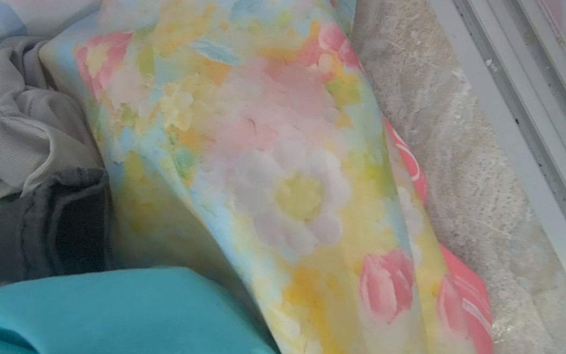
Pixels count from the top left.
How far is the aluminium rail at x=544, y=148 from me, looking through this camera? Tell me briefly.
It's 223 millimetres away.

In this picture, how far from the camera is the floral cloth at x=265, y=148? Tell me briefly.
The camera is 161 millimetres from the floral cloth at x=265, y=148.

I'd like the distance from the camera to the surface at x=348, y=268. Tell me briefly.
I'd estimate 154 millimetres.

